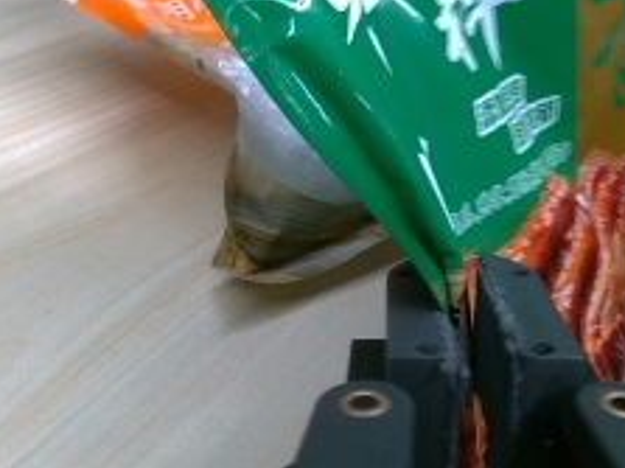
Can you tell how far point x=340, y=292 is from the camera in millimeters? Tell me briefly. Answer: 202 millimetres.
Can you tell how far point x=205, y=284 is from the camera in millimeters? Tell me briefly. Answer: 198 millimetres.
Can you tell how far point x=494, y=413 is from the camera in millimeters? Tell me briefly. Answer: 82 millimetres.
Can you tell how far point x=559, y=180 is from the camera in millimeters? Tell me briefly. Answer: 120 millimetres.
Can you tell how far point x=121, y=116 is from the camera in millimeters? Tell me briefly. Answer: 253 millimetres.
